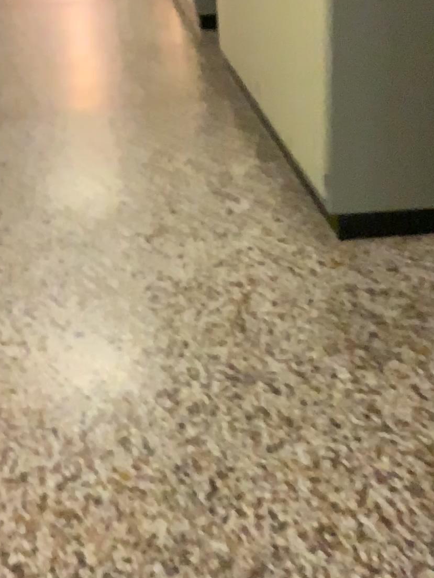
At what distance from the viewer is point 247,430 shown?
201cm

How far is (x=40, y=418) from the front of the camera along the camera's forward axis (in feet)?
6.98

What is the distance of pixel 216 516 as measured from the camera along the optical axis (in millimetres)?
1771

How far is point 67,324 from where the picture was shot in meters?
2.52

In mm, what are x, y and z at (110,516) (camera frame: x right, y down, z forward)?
(-225, 482, 1799)

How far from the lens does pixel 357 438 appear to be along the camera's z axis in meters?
1.95

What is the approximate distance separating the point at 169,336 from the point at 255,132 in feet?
5.72

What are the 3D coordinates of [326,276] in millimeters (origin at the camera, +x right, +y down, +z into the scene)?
(346, -37, 2655)

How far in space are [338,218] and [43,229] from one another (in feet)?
3.58

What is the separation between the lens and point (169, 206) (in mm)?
3242

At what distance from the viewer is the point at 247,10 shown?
3807mm

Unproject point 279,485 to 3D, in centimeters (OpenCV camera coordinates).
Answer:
(14, 43, 184)

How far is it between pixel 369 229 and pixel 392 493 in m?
1.26

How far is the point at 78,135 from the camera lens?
408 cm

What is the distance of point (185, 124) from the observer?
4117mm
